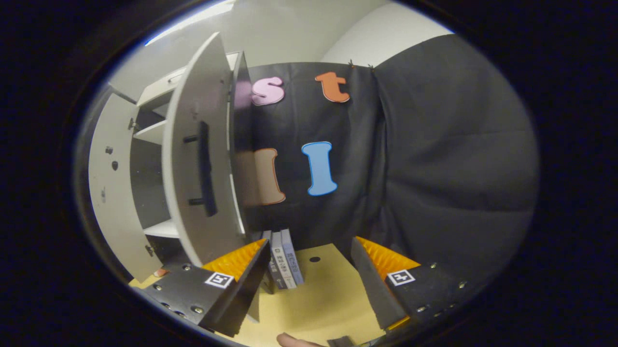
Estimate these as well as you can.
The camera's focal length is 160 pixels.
Tell which is farther away: the spot at pixel (334,193) or the spot at pixel (268,292).
Answer:
spot at pixel (334,193)
For the spot at pixel (276,195) and the spot at pixel (222,270), whose distance to the camera is larger?
Answer:
spot at pixel (276,195)
What is the distance between the spot at pixel (268,292) and the spot at pixel (276,195), measured point to point? Report lengths in cm. Number only.
Answer:
52.8
Given 53 cm, is the spot at pixel (234,110) nearer the camera than that?
Answer:
Yes
Work out how far the spot at pixel (301,256) is from the camera's viewpoint. Report lengths in cm. Number only.
Answer:
74.0
